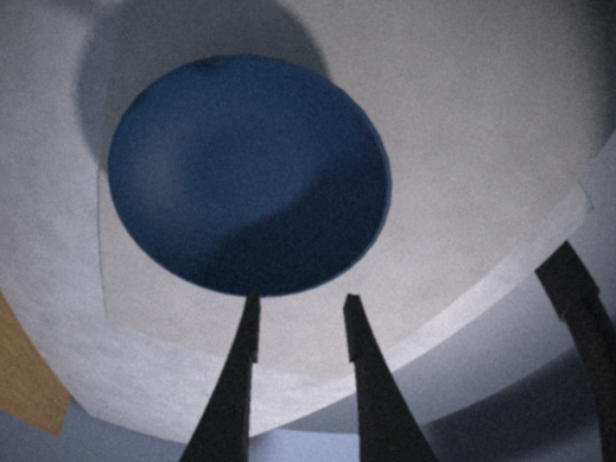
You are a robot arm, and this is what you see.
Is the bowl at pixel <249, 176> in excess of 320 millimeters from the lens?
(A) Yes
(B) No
B
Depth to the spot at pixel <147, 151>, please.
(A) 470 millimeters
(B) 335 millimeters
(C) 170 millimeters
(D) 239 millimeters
C
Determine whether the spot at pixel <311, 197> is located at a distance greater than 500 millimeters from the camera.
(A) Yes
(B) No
B
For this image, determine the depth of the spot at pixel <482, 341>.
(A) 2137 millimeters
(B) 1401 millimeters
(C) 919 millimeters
A
